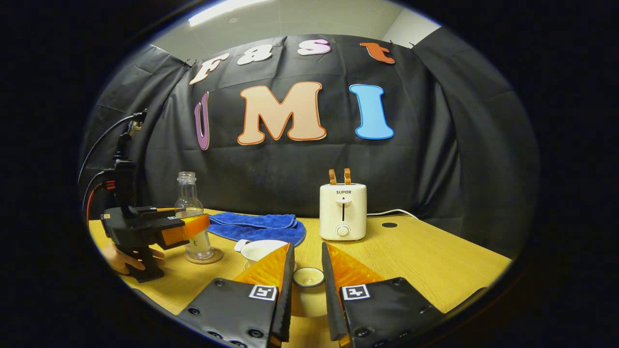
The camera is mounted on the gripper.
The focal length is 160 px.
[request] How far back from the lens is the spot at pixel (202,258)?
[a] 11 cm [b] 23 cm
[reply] [b] 23 cm
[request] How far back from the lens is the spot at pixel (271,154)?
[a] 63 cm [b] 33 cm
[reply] [a] 63 cm
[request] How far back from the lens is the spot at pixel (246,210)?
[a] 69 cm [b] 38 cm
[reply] [a] 69 cm
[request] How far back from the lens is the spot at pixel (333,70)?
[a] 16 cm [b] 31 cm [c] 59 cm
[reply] [c] 59 cm
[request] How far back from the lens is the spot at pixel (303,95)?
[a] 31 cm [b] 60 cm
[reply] [b] 60 cm
